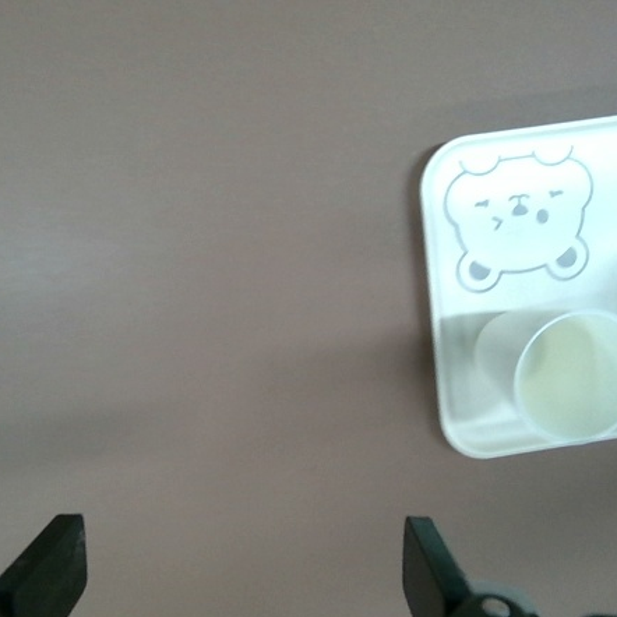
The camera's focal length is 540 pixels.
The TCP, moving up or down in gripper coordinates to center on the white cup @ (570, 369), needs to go 2.6 cm up.
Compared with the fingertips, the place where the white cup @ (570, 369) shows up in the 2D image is higher.
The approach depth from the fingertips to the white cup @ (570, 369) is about 20.1 cm.
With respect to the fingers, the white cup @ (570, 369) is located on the right.
